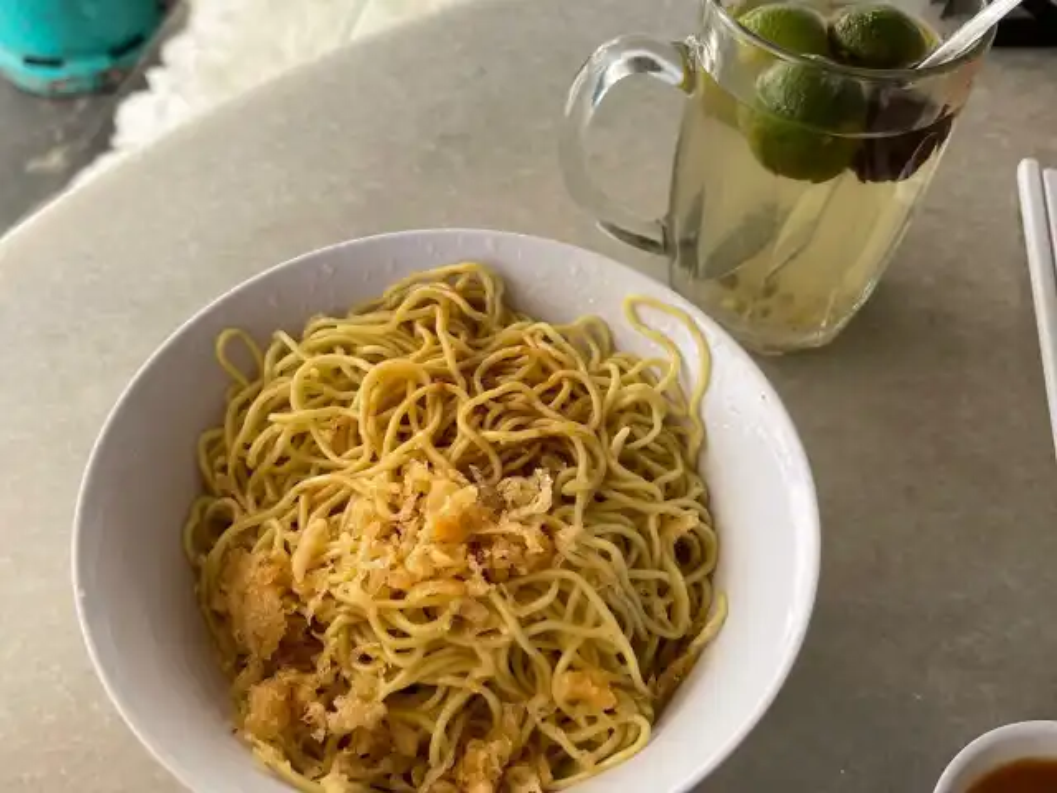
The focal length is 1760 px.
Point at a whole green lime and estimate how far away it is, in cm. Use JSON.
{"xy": [803, 121], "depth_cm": 44.4}
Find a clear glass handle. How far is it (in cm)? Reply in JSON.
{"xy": [583, 111], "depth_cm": 49.0}
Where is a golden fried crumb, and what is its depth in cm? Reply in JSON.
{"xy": [255, 602], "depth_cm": 42.8}
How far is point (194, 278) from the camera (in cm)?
52.8
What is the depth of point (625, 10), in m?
0.611
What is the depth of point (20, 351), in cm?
50.9
